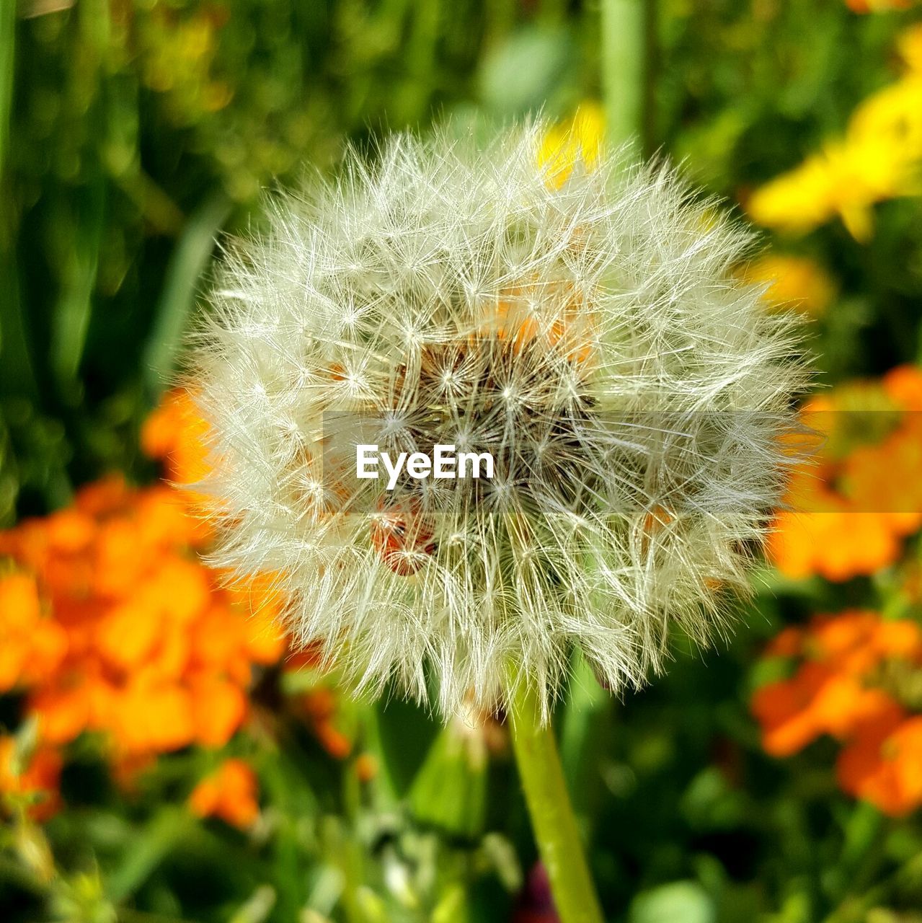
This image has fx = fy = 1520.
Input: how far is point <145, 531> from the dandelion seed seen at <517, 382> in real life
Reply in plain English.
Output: I get 5.7 centimeters.
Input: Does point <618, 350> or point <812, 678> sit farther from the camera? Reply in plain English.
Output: Point <812, 678> is deeper.
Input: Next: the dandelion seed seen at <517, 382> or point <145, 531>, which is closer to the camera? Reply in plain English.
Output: The dandelion seed seen at <517, 382> is the nearer one.
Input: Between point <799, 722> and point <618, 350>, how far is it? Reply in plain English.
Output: 5.3 centimeters or so.
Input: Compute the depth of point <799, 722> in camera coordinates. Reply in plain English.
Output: It's 14.6 centimeters away.
